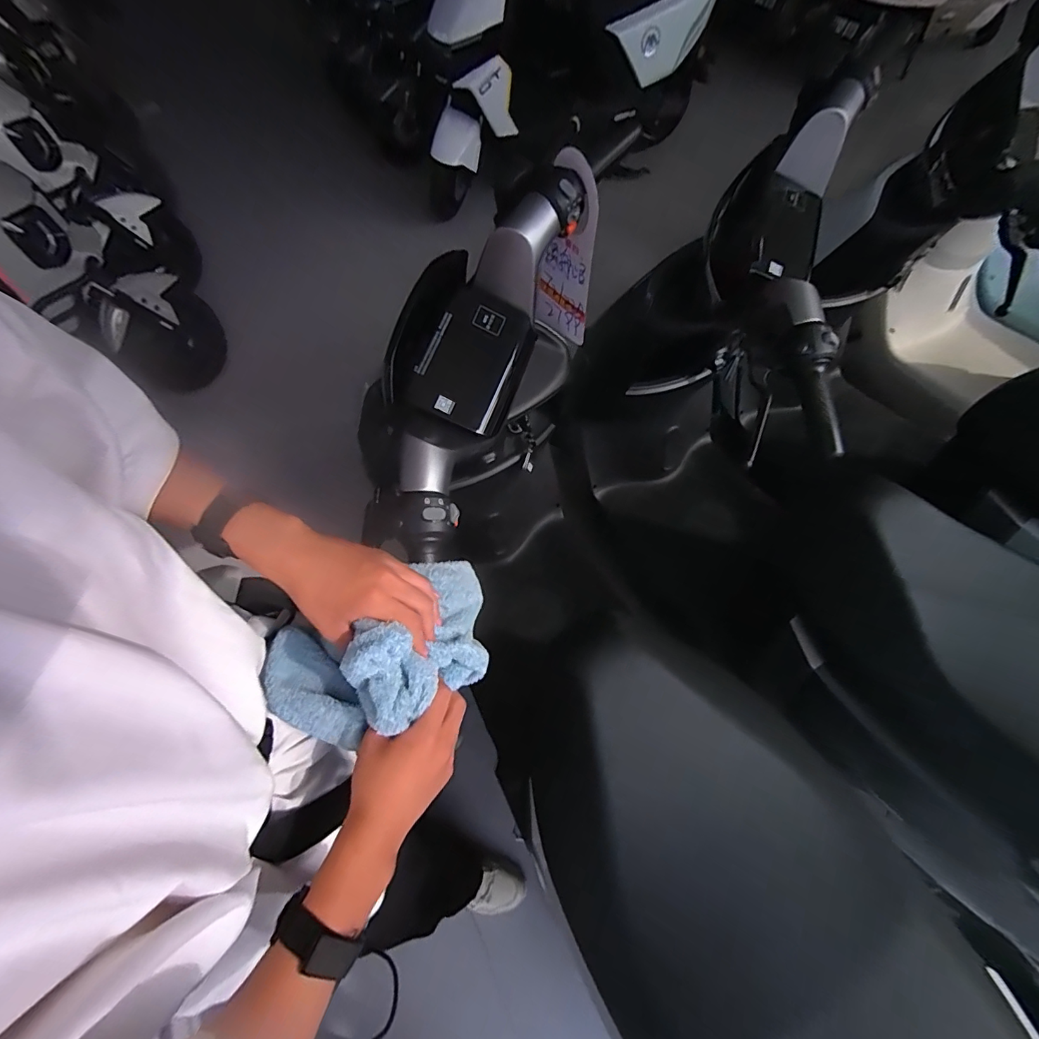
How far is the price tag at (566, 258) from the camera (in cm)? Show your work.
Endpoints: (578, 149), (556, 335)
Physical size ≈ 24.8 cm
Apparent size = √((578 - 556)² + (335 - 149)²) = 187 px
Focal length ≈ 470 px
Distance = focal length · physical size / apparent size = 470 · 24.8 / 187 = 62.3 cm
